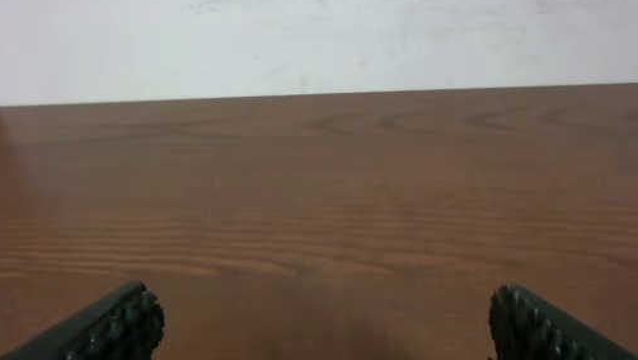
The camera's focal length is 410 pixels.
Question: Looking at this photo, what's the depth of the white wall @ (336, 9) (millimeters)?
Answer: 536mm

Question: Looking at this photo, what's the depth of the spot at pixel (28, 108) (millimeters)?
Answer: 623mm

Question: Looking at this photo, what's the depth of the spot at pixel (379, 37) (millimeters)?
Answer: 554mm

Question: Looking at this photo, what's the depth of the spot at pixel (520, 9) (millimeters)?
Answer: 527mm

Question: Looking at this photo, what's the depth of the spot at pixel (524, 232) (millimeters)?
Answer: 343mm

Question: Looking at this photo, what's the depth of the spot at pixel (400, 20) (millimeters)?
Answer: 542mm

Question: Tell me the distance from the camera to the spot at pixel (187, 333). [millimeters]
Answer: 283mm

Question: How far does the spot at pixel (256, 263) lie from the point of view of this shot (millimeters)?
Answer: 334mm

